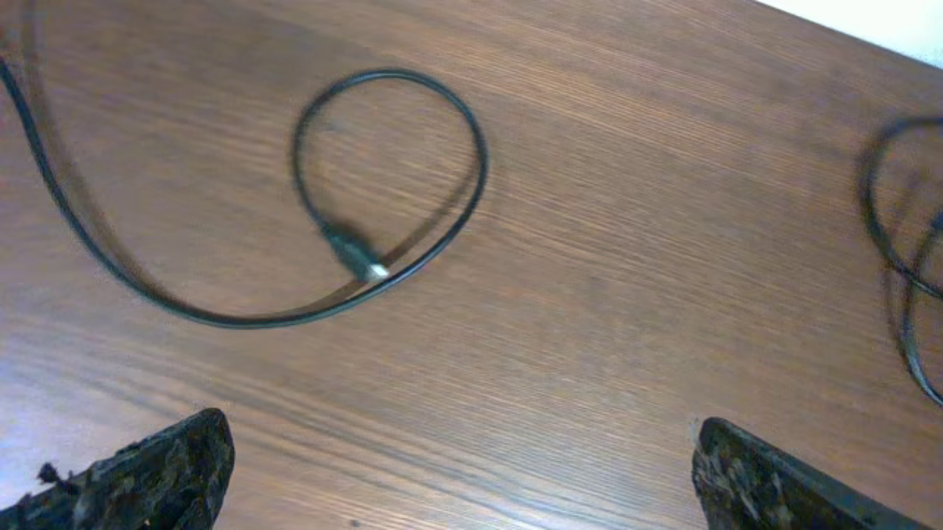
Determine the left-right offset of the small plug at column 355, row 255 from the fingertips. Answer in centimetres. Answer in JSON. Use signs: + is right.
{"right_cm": -7.3}
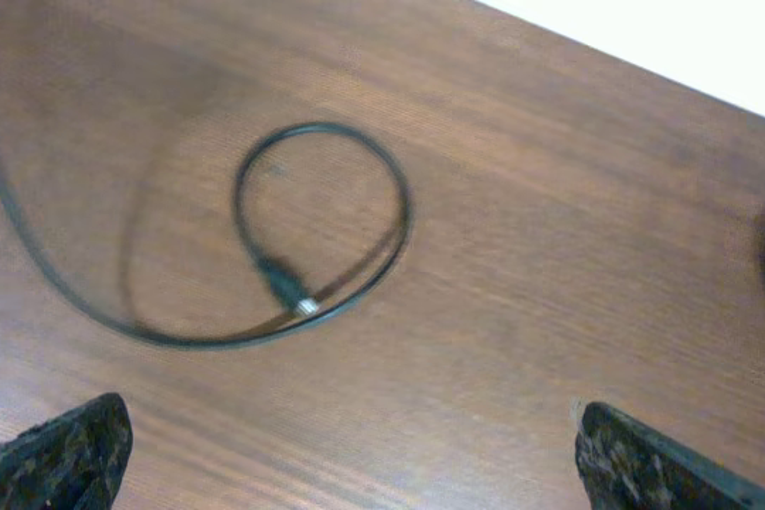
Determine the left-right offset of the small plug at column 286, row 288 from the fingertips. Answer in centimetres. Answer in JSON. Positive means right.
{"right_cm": -5.0}
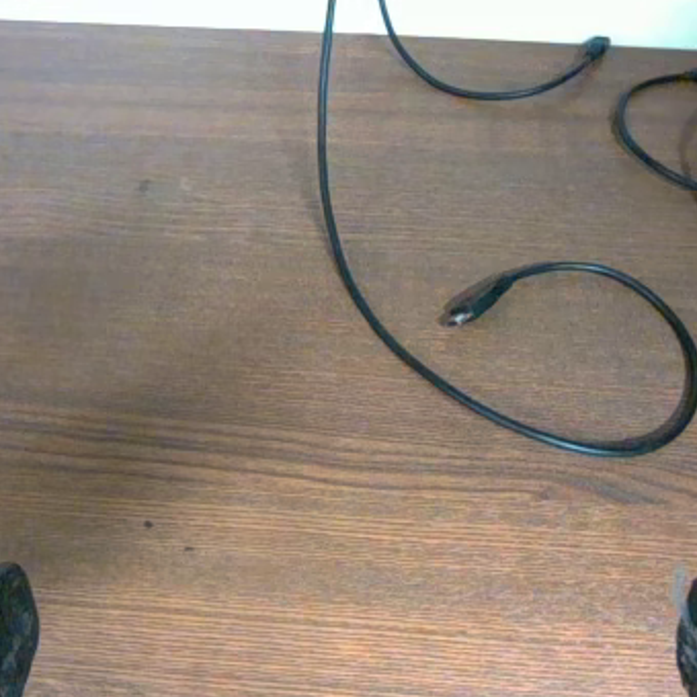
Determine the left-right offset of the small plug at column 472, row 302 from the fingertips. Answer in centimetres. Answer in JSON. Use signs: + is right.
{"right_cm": 6.5}
